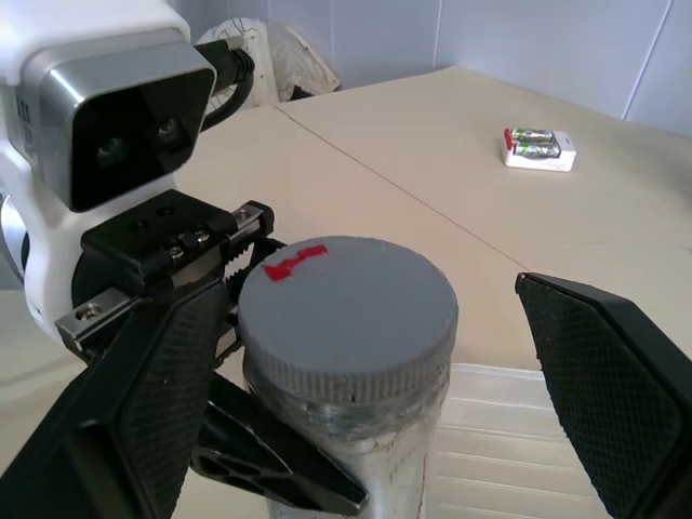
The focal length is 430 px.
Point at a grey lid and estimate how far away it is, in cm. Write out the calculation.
Pixel: (357, 327)
Edges: (239, 320), (456, 320)
Size in the image = 456 - 239 = 217 px
Actual size: about 4.6 cm
Distance = focal length * actual size / size in the image = 430 * 4.6 / 217 = 9.1 cm
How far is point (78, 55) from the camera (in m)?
0.084
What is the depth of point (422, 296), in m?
0.095
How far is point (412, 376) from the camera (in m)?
0.083
